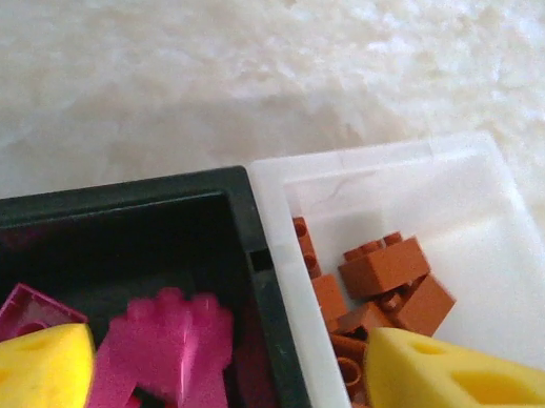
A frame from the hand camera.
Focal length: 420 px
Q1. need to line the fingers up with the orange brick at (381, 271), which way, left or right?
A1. right

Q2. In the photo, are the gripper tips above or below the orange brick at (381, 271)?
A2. below

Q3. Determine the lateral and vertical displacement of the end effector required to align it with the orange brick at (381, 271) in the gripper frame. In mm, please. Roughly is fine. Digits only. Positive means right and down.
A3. (73, 47)

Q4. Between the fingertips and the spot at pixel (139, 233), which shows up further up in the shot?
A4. the spot at pixel (139, 233)

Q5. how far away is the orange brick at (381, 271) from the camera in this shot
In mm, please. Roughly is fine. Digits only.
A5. 198

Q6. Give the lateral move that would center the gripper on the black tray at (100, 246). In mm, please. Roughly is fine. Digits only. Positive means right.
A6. -51

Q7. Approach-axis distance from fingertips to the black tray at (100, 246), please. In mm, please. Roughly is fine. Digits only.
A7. 69

